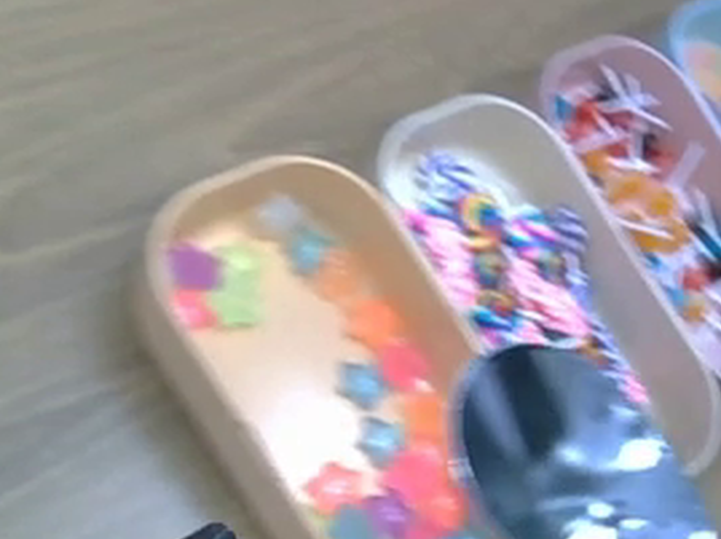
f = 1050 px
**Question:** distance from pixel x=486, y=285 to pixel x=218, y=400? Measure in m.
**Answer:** 0.145

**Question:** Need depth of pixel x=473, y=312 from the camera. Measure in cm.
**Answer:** 44.1

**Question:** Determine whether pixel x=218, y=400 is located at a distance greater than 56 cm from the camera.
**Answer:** Nope

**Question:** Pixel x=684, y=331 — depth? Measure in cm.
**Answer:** 46.3

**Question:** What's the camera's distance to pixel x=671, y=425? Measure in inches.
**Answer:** 18.5

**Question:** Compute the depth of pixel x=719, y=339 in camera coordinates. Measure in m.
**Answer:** 0.519

